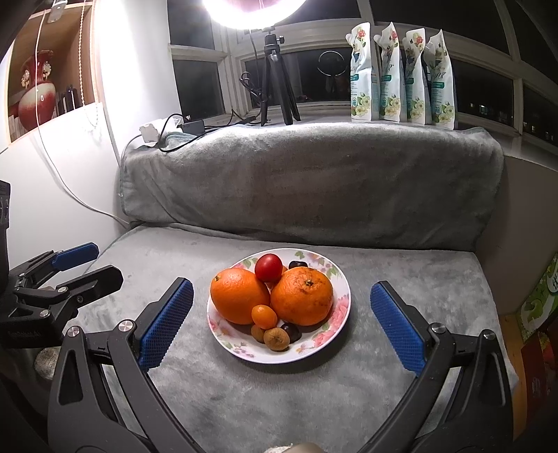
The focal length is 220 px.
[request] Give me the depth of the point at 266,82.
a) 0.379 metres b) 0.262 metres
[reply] a
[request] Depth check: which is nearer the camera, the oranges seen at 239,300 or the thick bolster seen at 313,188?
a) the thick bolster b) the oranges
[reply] b
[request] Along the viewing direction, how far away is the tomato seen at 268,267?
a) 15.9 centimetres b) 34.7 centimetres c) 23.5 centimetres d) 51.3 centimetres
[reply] c
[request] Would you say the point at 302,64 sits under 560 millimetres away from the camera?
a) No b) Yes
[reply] a
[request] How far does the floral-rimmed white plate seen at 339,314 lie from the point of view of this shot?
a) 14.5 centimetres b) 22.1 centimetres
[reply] b
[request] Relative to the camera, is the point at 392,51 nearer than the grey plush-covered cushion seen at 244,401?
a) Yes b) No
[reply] b
